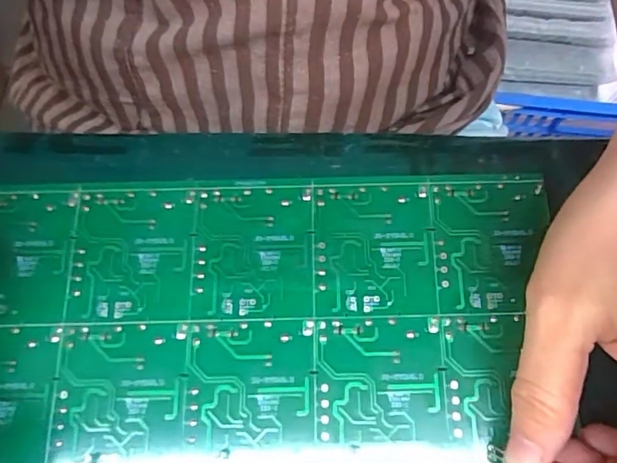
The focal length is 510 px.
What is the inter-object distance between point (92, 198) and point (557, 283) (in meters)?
0.170

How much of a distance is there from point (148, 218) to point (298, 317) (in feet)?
0.231

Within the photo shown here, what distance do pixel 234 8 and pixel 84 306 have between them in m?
0.162

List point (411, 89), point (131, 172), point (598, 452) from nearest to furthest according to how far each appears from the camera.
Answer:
point (598, 452)
point (131, 172)
point (411, 89)

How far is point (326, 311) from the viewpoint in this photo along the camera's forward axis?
0.614 ft

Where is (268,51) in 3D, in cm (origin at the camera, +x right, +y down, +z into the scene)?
(-2.1, -9.8, 27.3)

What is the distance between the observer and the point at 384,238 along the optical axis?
7.57 inches

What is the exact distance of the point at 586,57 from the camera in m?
0.800

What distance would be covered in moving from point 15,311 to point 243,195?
3.69 inches

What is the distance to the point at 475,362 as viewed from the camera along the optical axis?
18.0 centimetres

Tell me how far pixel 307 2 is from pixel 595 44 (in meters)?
0.757

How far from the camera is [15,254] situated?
20.1 centimetres

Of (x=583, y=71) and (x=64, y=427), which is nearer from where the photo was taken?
(x=64, y=427)

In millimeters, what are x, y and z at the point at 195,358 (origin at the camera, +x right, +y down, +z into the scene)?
(-40, 45, 187)

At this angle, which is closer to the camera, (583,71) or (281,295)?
(281,295)

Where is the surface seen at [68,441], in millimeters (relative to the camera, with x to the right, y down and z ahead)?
(-82, 71, 183)

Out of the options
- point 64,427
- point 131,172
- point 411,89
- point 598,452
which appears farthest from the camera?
point 411,89

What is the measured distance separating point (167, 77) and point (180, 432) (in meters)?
0.200

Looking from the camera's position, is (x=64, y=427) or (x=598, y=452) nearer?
(x=598, y=452)

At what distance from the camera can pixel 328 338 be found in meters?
0.185

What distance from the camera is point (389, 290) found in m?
0.187

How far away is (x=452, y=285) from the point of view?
0.186 m

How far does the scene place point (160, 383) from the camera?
0.609 feet
